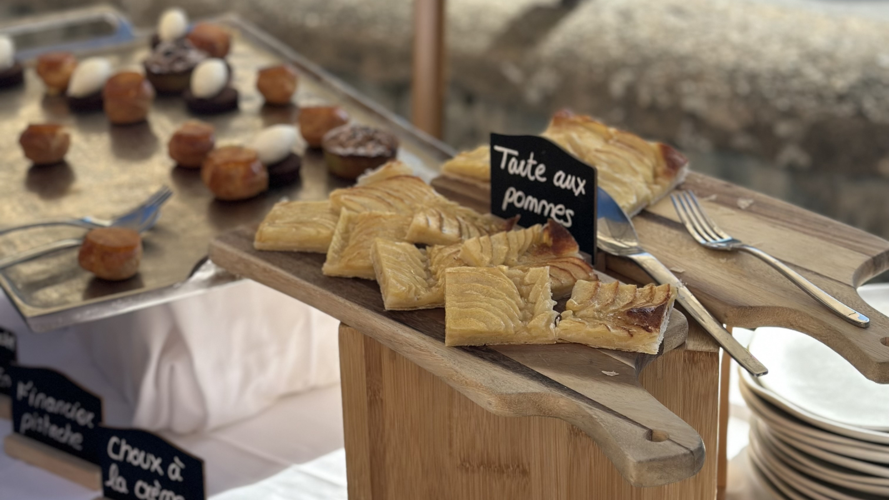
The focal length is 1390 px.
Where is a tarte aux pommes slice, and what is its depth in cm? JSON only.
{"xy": [617, 316], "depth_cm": 88.0}
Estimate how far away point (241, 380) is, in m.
1.101
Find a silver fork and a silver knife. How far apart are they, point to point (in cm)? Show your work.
Silver fork: at (730, 243), depth ~ 99.2 cm
Silver knife: at (629, 248), depth ~ 97.9 cm
Offset in the image plane ~ 7.4 cm
Depth offset = 99.2 - 97.9 = 1.3 cm
Straight-line distance = sqrt(offset in the image plane**2 + depth offset**2) = sqrt(7.4**2 + 1.3**2) = 7.5 cm
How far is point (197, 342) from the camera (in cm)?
108.8
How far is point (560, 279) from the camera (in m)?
0.922
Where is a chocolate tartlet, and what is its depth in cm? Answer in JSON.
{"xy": [358, 149], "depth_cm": 129.9}
